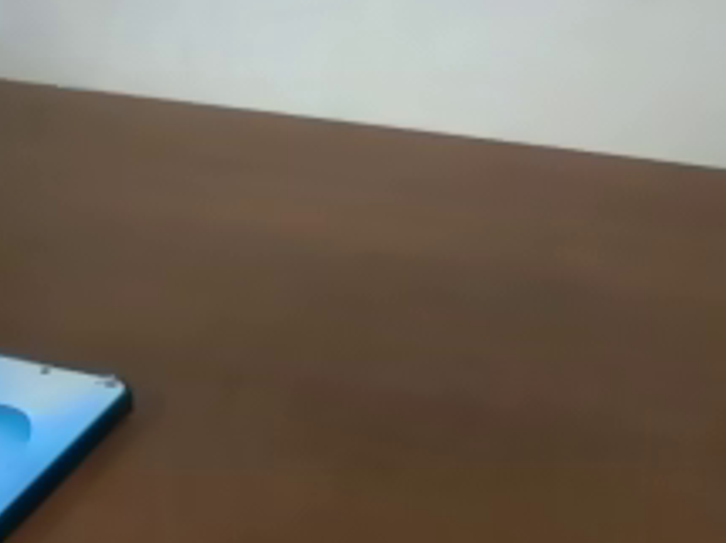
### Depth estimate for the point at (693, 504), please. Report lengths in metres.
About 0.362 metres.

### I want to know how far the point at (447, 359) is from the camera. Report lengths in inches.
About 17.5 inches.

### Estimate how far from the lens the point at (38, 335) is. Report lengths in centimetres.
About 46.9 centimetres.

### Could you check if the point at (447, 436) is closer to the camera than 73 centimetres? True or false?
True.

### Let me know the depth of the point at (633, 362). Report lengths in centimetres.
About 43.7 centimetres.

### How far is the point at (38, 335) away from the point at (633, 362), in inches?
About 9.6 inches.

